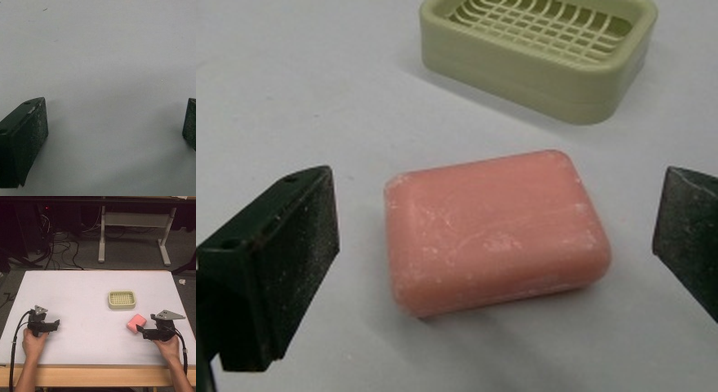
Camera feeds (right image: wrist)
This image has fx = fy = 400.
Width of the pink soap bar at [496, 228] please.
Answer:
Side to side, the width of the pink soap bar at [496, 228] is about 5 centimetres.
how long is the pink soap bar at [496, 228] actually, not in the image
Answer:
At its longest, the pink soap bar at [496, 228] measures roughly 8 centimetres.
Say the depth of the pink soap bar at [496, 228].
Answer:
The distance between the lens and the pink soap bar at [496, 228] is 14 centimetres.
